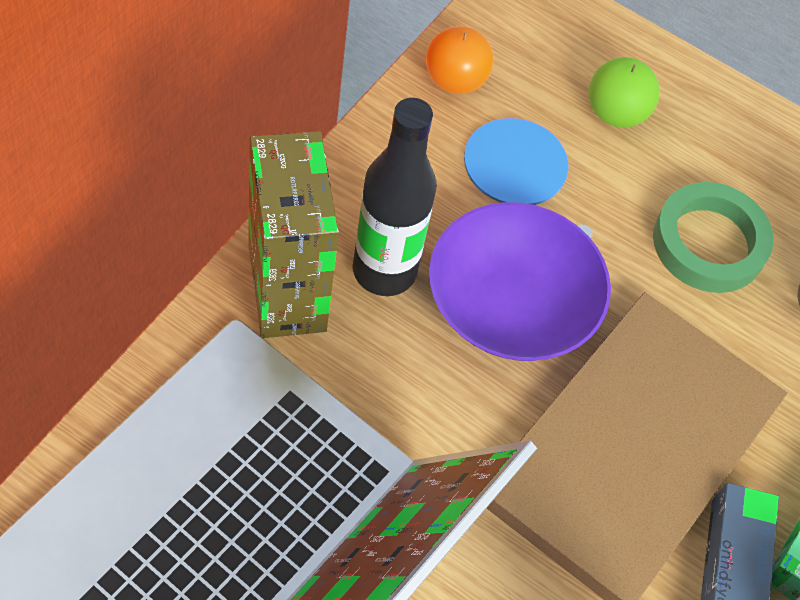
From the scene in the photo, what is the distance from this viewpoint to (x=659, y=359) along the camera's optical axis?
3.871ft

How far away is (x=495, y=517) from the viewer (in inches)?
43.94

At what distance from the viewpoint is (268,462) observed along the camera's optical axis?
3.627 feet

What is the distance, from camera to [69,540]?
3.465 ft

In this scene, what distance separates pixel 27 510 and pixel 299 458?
221mm

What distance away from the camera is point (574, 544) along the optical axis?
42.73 inches

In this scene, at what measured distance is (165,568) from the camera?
1.052 m

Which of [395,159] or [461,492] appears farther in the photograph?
[395,159]

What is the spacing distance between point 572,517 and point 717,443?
0.491 feet

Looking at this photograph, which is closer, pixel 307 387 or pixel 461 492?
pixel 461 492

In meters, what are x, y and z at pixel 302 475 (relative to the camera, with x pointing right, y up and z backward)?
(-0.081, -0.145, -1.103)

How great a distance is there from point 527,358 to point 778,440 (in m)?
0.239

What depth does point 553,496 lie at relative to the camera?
3.623 feet

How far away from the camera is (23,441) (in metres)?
1.597

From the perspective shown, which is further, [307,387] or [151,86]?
[151,86]

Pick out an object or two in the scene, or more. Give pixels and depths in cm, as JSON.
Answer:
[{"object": "bowl", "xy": [520, 281], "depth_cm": 122.9}, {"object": "box", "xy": [635, 450], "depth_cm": 113.3}]

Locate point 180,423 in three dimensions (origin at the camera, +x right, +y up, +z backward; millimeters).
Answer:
(-183, -103, -1116)

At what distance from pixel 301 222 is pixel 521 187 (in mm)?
311
